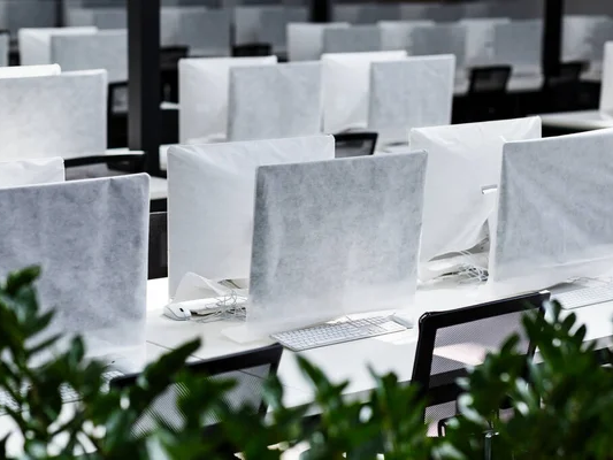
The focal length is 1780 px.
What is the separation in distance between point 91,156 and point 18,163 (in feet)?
7.25

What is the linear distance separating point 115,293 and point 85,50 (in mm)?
6419

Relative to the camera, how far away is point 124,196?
3577mm

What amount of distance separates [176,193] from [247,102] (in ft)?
12.4

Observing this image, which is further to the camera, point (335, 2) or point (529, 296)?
point (335, 2)

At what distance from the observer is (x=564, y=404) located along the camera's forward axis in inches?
54.4

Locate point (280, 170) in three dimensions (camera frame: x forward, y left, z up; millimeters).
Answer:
(3797, 57, 127)

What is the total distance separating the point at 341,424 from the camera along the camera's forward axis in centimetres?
128

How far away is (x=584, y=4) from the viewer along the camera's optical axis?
60.6 ft

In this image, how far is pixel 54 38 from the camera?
31.8ft

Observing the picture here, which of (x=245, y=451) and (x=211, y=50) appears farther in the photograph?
(x=211, y=50)

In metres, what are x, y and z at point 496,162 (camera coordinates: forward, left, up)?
(4.75, -0.51, 0.18)

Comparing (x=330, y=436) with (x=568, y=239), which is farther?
(x=568, y=239)

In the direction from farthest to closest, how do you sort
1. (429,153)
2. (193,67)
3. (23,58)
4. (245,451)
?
(23,58) → (193,67) → (429,153) → (245,451)

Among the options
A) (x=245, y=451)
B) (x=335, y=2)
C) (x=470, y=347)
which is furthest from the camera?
(x=335, y=2)

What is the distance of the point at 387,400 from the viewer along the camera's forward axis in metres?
1.34

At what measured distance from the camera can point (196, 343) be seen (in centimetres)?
139

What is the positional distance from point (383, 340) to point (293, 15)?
511 inches

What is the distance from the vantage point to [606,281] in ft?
16.1

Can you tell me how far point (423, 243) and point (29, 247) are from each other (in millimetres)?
1423

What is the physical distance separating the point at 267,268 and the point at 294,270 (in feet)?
0.29

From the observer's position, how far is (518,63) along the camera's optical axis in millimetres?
14968

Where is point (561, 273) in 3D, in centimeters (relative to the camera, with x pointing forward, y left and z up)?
(467, -67, -11)
